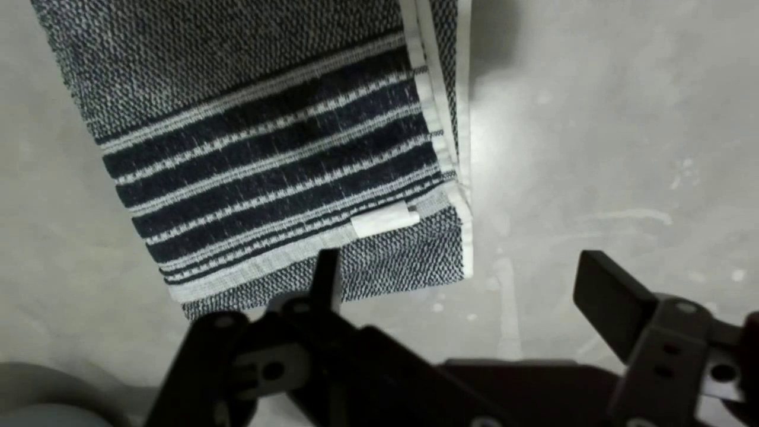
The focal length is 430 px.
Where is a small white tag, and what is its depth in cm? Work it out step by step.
Location: (383, 219)
Edges: (354, 229), (414, 210)
Size in the image = √((414 - 354)² + (229 - 210)²) = 63 px
Actual size ≈ 3.7 cm
Depth = focal length · actual size / size in the image = 430 · 3.7 / 63 = 25.3 cm
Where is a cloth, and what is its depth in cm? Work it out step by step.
Location: (248, 77)
Edges: (102, 160), (469, 157)
Size in the image = √((469 - 102)² + (160 - 157)²) = 367 px
Actual size ≈ 21.4 cm
Depth = focal length · actual size / size in the image = 430 · 21.4 / 367 = 25.1 cm
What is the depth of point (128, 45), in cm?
22.9
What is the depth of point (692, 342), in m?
0.10
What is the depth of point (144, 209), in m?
0.26
